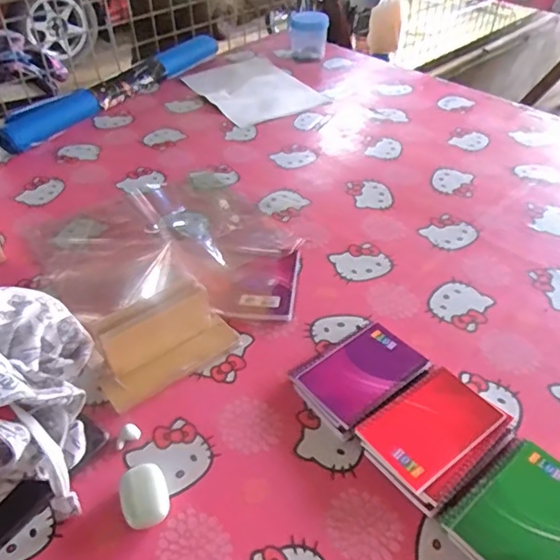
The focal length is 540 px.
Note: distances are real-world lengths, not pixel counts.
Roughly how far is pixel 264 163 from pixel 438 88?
1.584 feet

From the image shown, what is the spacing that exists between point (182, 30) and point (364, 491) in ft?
3.751

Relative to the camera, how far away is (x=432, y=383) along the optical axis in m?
0.587

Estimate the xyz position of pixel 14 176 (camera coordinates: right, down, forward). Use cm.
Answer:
(-47.3, -18.3, 94.3)

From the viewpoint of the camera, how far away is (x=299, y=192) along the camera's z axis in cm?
88.5

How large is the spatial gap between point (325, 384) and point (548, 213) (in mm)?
497

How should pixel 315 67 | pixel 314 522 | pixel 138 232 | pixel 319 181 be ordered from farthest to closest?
pixel 315 67 > pixel 319 181 > pixel 138 232 > pixel 314 522

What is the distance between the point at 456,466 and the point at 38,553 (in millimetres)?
388

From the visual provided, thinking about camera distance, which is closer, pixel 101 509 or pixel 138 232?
pixel 101 509

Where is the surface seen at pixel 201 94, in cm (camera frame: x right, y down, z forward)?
(-17.2, -40.4, 116.2)

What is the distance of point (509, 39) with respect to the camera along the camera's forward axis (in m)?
2.454

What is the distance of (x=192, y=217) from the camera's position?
824mm

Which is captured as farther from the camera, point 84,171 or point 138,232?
point 84,171

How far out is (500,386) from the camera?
0.610 metres

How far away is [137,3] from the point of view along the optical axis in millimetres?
1195

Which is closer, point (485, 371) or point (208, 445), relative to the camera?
point (208, 445)

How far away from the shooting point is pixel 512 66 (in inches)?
101.37

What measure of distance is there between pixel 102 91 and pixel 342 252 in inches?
26.02

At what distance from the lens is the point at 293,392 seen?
1.978 feet

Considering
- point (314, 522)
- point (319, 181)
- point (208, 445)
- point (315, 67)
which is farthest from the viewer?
point (315, 67)

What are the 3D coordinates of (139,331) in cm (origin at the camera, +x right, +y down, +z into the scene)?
(-15.6, 5.7, 59.7)

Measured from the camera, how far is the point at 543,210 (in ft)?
2.801

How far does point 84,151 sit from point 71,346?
1.747ft
